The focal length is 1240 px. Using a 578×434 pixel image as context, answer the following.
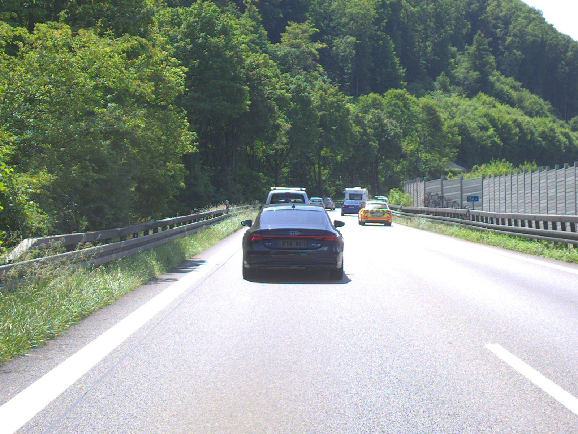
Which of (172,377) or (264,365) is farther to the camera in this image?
(264,365)

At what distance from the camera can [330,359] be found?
11.8 metres

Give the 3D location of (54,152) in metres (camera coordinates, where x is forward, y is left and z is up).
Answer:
(22.47, 4.24, 1.16)

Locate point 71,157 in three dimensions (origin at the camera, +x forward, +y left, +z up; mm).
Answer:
(23449, 4113, 1123)

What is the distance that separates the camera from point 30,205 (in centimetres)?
1936

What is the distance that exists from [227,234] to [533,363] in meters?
30.2

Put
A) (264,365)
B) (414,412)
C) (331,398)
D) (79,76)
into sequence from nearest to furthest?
(414,412)
(331,398)
(264,365)
(79,76)

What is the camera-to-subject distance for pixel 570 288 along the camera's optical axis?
21.2 metres

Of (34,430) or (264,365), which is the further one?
(264,365)

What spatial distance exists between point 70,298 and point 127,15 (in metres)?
18.3

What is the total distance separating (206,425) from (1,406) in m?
1.70

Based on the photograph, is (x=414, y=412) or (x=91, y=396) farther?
(x=91, y=396)

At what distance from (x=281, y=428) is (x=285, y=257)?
44.5ft

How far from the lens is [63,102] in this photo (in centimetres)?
2332

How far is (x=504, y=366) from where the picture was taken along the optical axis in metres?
11.4

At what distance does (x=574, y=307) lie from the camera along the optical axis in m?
17.7

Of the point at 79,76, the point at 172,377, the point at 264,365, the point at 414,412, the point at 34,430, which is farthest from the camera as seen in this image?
the point at 79,76

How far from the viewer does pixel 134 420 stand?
8499 mm

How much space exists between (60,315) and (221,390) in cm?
413

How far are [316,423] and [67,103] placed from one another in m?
17.2

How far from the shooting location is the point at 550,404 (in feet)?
30.5

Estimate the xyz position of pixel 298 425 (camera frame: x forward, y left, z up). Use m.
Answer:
(8.28, -0.07, -1.39)

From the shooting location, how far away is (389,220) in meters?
72.3
